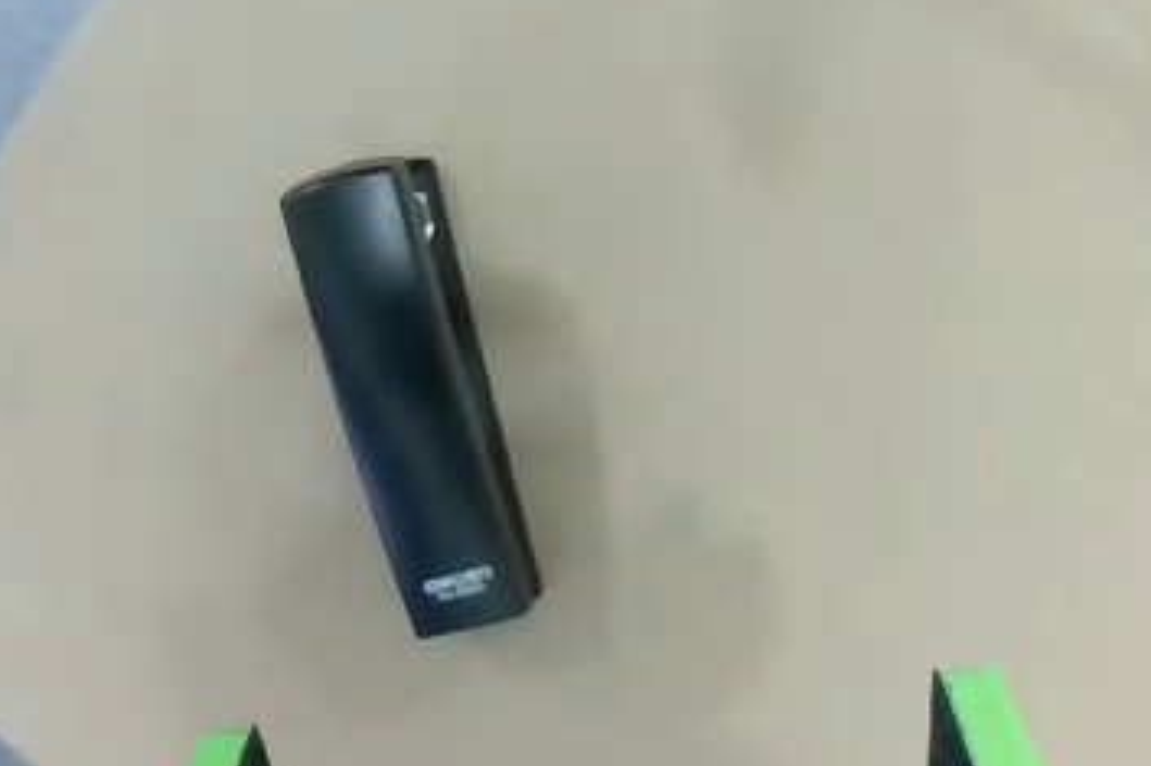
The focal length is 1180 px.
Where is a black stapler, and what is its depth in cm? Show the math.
Position in the image: (366, 226)
Edge pixels: (352, 164), (470, 628)
Size in the image = √((470 - 352)² + (628 - 164)²) = 479 px
True size ≈ 11.1 cm
Distance = focal length · true size / size in the image = 1180 · 11.1 / 479 = 27.3 cm
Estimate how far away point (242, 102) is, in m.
0.31
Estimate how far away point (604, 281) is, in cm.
30.6
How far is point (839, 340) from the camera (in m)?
0.30
